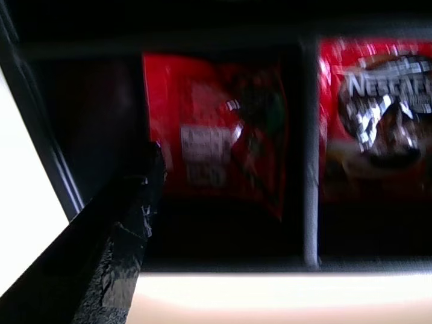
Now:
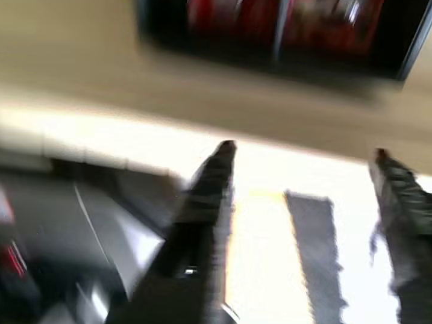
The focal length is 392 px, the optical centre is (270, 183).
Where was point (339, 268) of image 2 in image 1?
out of view
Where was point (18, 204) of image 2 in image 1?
out of view
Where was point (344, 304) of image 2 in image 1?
out of view
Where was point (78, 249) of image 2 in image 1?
out of view
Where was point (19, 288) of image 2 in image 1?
out of view
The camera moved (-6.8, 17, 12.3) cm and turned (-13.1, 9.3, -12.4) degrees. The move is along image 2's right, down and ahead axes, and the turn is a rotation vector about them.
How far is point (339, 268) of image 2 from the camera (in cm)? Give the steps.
Match in image 1: out of view, so can't triangulate
Estimated depth ≈ 78.9 cm
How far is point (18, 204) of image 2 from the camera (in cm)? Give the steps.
Match in image 1: out of view, so can't triangulate
Estimated depth ≈ 42.8 cm
